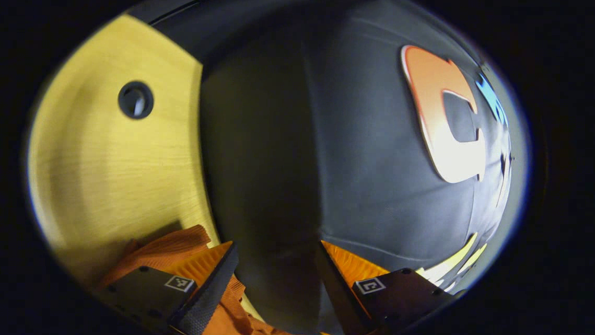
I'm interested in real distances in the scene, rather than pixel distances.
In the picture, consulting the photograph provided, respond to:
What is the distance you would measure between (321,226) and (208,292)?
138 mm

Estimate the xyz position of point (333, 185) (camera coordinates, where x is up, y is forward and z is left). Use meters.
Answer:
(-0.021, 0.174, -0.039)

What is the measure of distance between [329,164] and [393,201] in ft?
0.304

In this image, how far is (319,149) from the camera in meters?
0.172

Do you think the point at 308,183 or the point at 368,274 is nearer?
the point at 368,274

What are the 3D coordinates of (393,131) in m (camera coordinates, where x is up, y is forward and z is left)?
(0.046, 0.161, -0.107)

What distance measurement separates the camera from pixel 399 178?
0.165 metres

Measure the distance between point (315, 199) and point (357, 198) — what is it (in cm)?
4.7

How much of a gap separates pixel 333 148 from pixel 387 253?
0.172 m

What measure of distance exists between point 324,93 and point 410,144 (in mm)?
117

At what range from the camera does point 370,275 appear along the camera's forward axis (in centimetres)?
7.9

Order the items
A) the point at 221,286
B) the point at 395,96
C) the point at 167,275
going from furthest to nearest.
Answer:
the point at 395,96
the point at 221,286
the point at 167,275

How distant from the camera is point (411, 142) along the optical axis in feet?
0.520

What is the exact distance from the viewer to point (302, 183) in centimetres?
17.9

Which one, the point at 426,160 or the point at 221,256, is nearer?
the point at 221,256

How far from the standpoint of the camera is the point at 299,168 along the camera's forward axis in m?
0.179

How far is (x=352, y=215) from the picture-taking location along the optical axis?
0.579 ft

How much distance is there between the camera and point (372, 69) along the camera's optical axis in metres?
0.154

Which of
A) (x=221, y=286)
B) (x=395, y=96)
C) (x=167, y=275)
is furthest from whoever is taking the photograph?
(x=395, y=96)

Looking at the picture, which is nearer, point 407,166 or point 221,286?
point 221,286

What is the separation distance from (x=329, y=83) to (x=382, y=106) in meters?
0.066

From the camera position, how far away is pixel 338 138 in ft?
0.554

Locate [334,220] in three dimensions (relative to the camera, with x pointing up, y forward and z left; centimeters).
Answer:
(-6.6, 17.6, -4.2)
